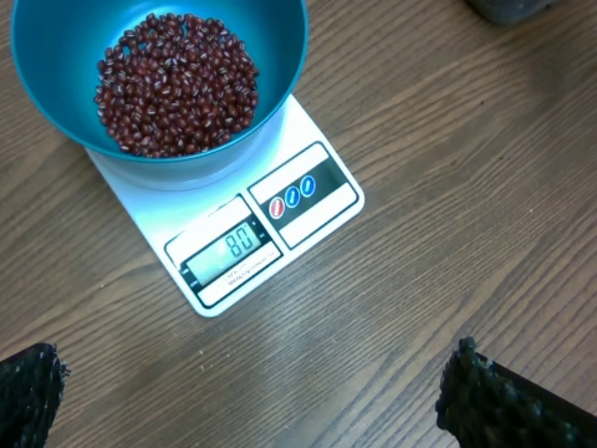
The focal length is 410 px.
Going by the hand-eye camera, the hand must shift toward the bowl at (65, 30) up.
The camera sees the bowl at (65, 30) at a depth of 26.2 cm.
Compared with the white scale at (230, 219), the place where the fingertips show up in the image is lower.
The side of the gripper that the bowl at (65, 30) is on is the left.
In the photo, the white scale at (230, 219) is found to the left of the gripper.
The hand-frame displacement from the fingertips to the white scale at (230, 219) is 2.0 cm left, 5.4 cm down and 19.5 cm forward.
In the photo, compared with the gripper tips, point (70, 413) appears lower.
